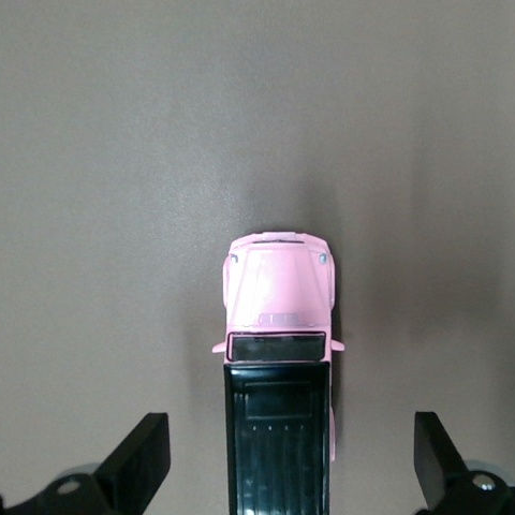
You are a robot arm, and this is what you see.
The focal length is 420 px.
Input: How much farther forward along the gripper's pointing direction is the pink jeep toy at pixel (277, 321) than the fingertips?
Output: 1.6 centimeters
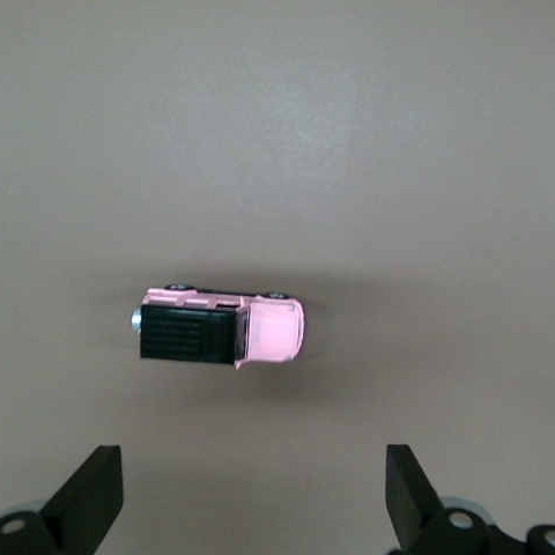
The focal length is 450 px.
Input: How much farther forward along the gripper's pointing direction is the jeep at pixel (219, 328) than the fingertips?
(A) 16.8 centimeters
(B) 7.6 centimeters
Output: (A)
